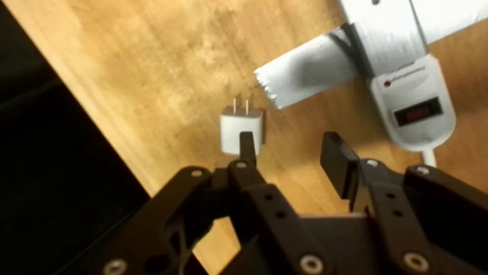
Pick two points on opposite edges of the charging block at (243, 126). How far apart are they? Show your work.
Actual size ≈ 4.2 cm
Endpoints: (220, 126), (262, 127)
Size in pixels = √((262 - 220)² + (127 - 126)²) = 42 px
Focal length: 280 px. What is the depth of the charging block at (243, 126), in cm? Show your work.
Distance from the camera = focal length × actual size / size in pixels = 280 × 4.2 / 42 = 28.0 cm
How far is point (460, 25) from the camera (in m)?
0.222
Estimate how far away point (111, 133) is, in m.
0.353
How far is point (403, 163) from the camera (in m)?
0.282
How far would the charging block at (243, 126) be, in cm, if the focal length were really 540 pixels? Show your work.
Distance from the camera = focal length × actual size / size in pixels = 540 × 4.2 / 42 = 54.0 cm
